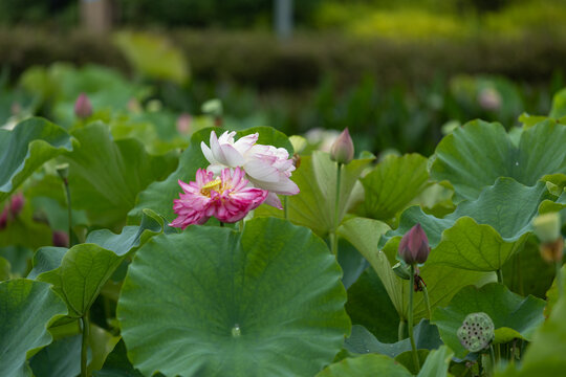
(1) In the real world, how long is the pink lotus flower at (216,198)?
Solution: roughly 0.18 m
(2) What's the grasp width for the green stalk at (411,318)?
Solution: roughly 0.01 m
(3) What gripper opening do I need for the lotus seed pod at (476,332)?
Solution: roughly 0.07 m
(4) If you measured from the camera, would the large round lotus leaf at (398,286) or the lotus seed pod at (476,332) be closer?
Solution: the lotus seed pod
